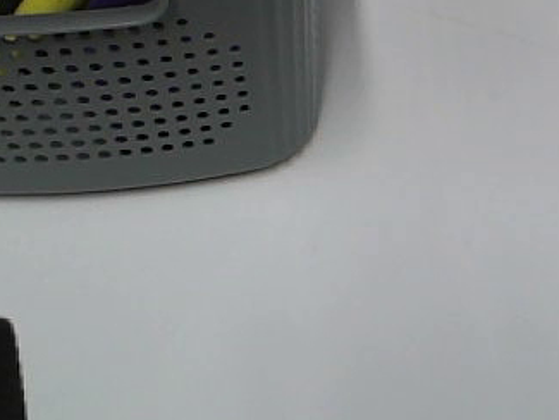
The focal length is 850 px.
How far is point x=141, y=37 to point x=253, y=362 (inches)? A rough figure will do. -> 6 in
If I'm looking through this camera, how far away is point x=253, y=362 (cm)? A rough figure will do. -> 38 cm
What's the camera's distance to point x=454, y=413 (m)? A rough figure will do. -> 0.36 m
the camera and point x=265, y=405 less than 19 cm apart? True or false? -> false
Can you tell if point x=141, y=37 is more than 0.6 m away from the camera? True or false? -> false
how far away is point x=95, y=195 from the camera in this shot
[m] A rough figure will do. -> 0.44 m
